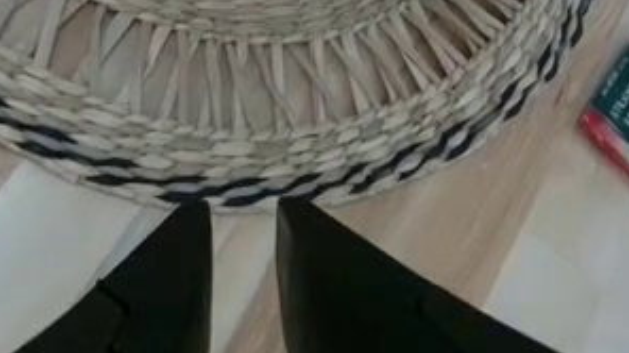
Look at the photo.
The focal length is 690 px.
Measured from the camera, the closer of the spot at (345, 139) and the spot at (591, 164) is the spot at (345, 139).
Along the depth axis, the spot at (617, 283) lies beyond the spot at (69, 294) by 9 centimeters.
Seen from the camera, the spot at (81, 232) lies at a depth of 23 centimeters.
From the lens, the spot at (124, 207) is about 24 centimeters away.
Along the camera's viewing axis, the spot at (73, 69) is 24 centimeters out.
